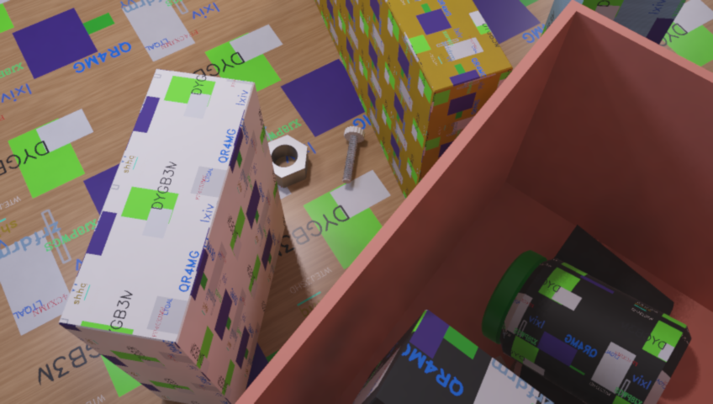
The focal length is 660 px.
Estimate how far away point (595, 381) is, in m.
0.41
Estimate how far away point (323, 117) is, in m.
0.63
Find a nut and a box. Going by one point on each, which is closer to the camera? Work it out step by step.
Nut: at (293, 151), depth ≈ 60.3 cm
Box: at (184, 243), depth ≈ 35.4 cm
Depths: 35.4 < 60.3
Closer to the camera: box
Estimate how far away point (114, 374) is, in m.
0.52
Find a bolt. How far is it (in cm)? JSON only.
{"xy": [353, 140], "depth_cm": 60.8}
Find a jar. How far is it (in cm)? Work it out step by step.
Pixel: (583, 332)
Edge pixels: (556, 385), (608, 285)
Size in the image = √((608 - 556)² + (385 - 285)²) = 113 px
True size ≈ 7.4 cm
Depth = focal length · true size / size in the image = 660 · 7.4 / 113 = 43.2 cm
